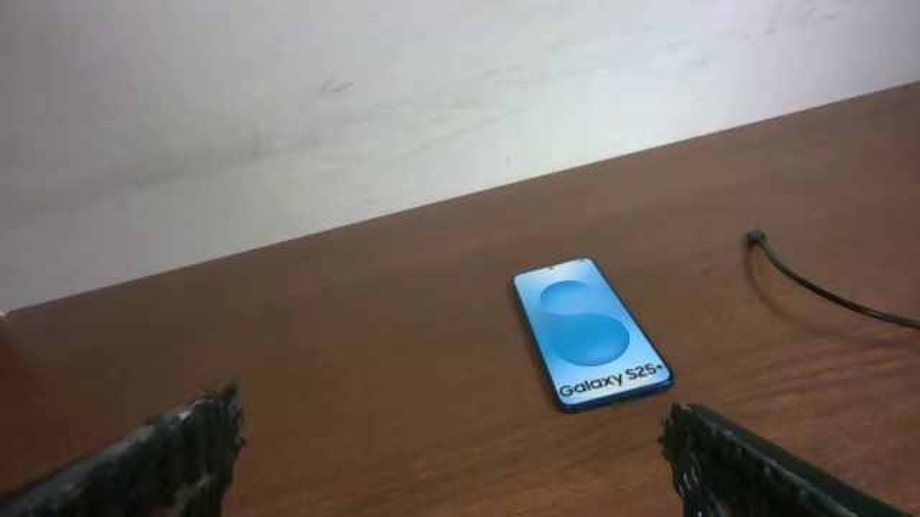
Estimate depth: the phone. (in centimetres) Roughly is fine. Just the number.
31
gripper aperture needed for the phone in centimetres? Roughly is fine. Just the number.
7
